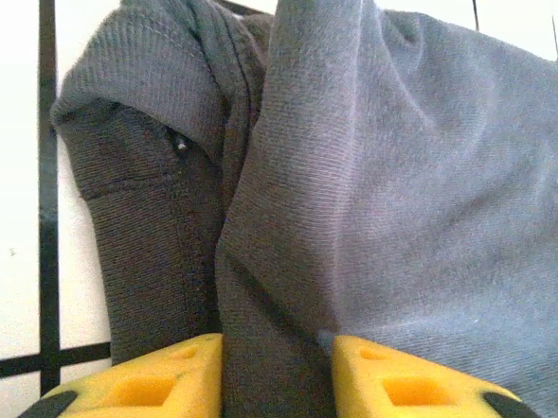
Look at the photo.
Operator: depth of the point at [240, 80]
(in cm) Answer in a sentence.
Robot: The distance between the lens and the point at [240, 80] is 10.1 cm.
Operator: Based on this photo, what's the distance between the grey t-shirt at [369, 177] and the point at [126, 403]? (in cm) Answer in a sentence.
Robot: In the real scene, the grey t-shirt at [369, 177] and the point at [126, 403] are separated by 8.9 cm, point to point.
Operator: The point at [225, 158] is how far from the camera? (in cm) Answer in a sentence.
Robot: The range from the camera to the point at [225, 158] is 10.1 cm.
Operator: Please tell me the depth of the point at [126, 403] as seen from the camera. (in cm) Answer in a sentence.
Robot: Measured from the camera, the point at [126, 403] is 6.9 cm away.
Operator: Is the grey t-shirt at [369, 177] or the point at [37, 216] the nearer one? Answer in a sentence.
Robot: Looking at the grey t-shirt at [369, 177] and the point at [37, 216], what sits nearer the lens is the point at [37, 216].
